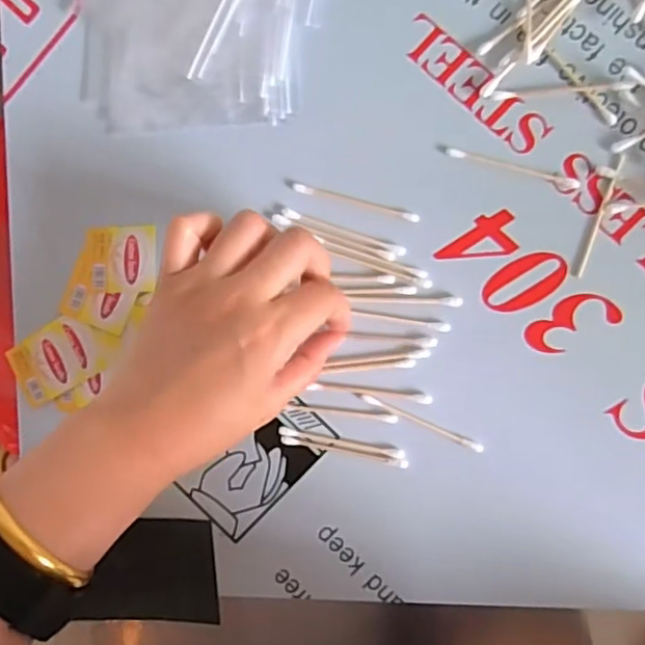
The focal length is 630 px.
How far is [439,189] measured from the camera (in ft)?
1.168

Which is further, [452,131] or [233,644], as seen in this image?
[233,644]

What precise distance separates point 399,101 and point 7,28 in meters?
0.243

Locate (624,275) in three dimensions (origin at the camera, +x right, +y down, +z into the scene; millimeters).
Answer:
(162, -25, 346)

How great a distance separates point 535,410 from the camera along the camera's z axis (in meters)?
0.350

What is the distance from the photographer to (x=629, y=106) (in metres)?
0.345

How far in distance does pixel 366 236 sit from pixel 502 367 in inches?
4.11

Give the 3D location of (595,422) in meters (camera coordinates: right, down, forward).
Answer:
(0.148, 0.055, 0.348)

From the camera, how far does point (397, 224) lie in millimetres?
357

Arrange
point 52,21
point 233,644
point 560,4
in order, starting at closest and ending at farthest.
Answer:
point 560,4, point 52,21, point 233,644

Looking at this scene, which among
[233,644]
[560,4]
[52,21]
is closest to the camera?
[560,4]

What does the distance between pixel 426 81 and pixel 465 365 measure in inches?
6.24

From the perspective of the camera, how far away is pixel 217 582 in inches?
14.56

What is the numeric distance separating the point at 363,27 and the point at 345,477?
0.253 meters

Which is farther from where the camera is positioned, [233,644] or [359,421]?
[233,644]

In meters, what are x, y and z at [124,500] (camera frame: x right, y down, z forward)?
(-0.090, 0.081, 0.283)

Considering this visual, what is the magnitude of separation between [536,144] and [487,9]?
0.079 metres

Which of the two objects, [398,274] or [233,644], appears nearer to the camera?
[398,274]

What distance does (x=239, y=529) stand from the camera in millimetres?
369

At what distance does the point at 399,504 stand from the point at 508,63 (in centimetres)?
24.8

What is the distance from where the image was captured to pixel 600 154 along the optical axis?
0.347 meters

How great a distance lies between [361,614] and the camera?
0.548m

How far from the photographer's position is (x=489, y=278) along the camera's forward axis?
0.354m
